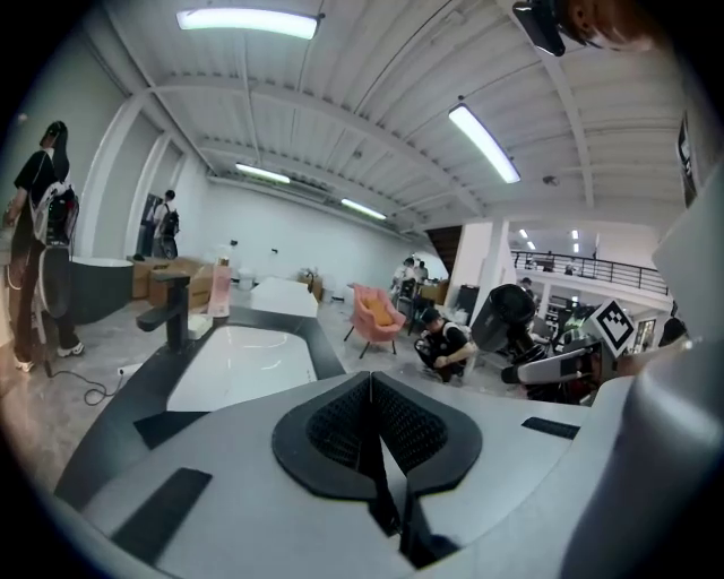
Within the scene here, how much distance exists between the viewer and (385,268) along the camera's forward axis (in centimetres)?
547.7

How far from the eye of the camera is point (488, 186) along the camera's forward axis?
232.0 centimetres

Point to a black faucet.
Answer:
(170, 312)

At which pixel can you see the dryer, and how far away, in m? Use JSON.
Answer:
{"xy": [502, 319], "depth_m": 0.197}

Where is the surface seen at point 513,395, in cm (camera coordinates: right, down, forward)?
(182.3, 136.1, 155.4)

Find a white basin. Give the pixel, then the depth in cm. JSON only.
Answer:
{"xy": [244, 363], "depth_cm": 37.7}

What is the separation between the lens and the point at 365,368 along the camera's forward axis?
1862 millimetres

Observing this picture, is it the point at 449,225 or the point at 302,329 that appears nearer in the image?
the point at 302,329

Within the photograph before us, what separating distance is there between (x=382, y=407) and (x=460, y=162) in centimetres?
308.8

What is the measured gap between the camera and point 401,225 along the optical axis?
199.67 inches

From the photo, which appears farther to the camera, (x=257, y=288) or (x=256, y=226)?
(x=256, y=226)

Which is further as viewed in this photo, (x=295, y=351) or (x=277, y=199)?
(x=277, y=199)

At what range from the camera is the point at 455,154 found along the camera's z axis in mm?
1926

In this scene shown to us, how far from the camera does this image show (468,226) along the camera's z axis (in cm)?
351.9

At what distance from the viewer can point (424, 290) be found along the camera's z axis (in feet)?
13.280

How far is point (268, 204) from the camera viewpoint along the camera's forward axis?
3.873 metres

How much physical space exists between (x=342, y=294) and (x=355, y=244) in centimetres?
154.3

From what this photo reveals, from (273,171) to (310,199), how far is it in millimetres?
1244

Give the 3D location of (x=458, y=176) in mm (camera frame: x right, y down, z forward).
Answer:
(1535, -1886, 2412)

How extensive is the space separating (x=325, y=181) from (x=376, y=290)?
8.578 ft
